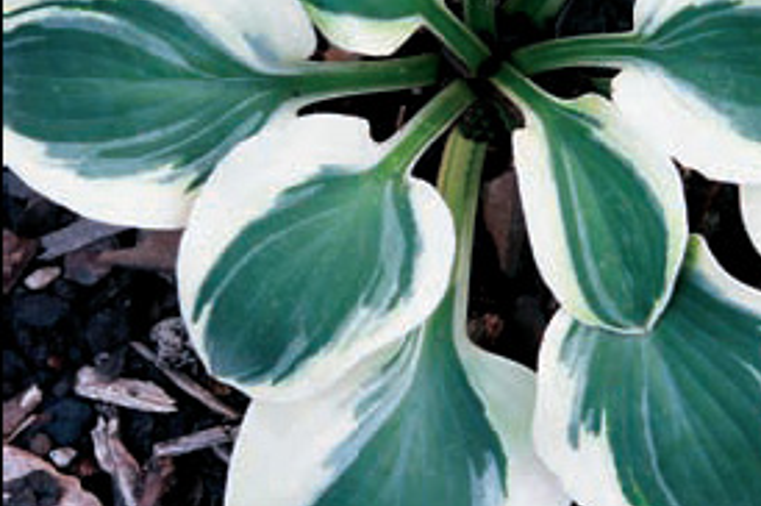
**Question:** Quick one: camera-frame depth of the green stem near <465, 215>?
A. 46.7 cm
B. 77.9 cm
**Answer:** A. 46.7 cm

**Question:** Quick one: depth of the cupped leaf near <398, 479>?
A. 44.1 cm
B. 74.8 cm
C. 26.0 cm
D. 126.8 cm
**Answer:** A. 44.1 cm

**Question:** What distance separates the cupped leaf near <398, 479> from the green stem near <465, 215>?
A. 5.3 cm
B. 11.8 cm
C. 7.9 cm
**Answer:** A. 5.3 cm

